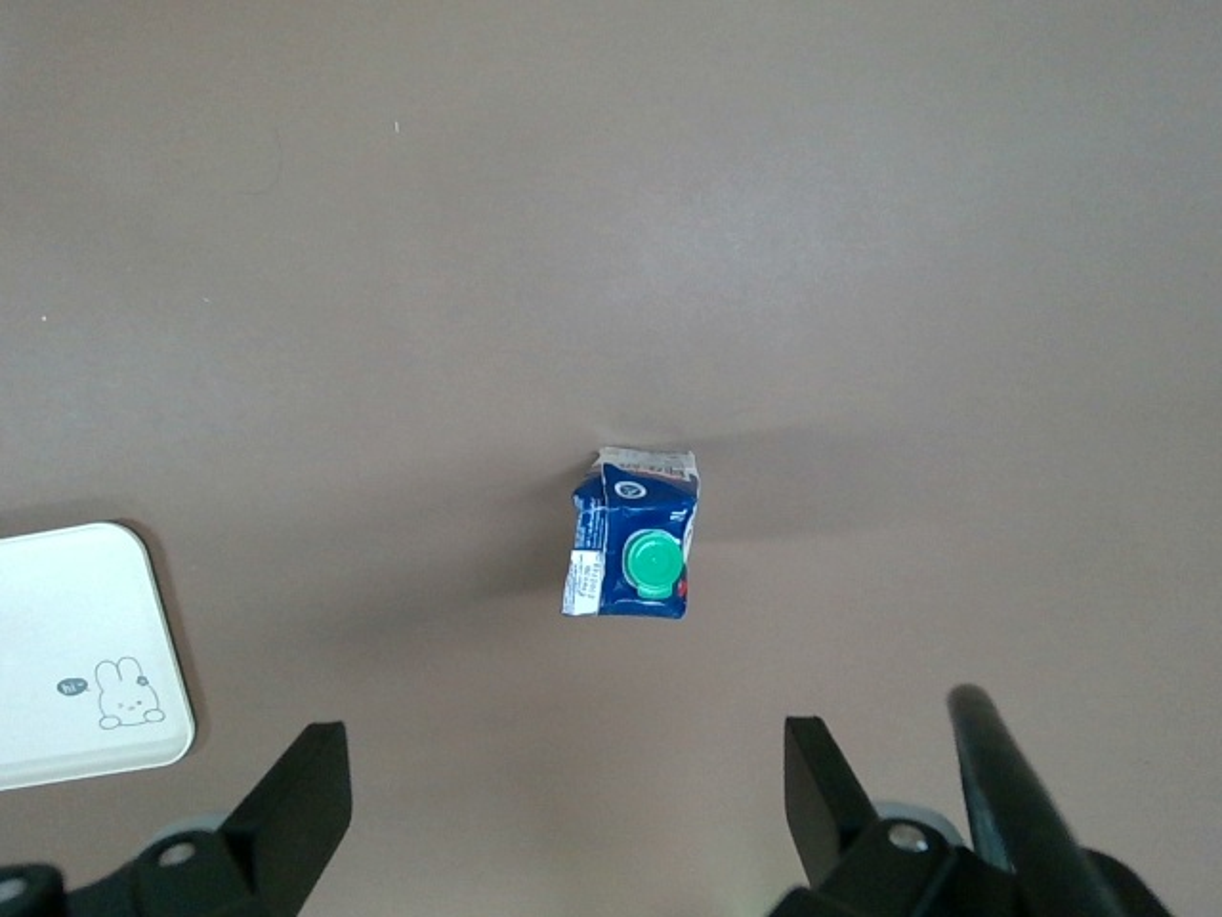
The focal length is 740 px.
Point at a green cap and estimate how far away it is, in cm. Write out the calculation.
Location: (652, 553)
Edge pixels: (653, 530), (653, 598)
Size in the image = 598 - 530 = 68 px
Physical size: about 3.6 cm
Distance = focal length * physical size / size in the image = 740 * 3.6 / 68 = 39.2 cm
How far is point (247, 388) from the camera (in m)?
0.59
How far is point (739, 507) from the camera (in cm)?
59.4
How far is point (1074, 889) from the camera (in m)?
0.09
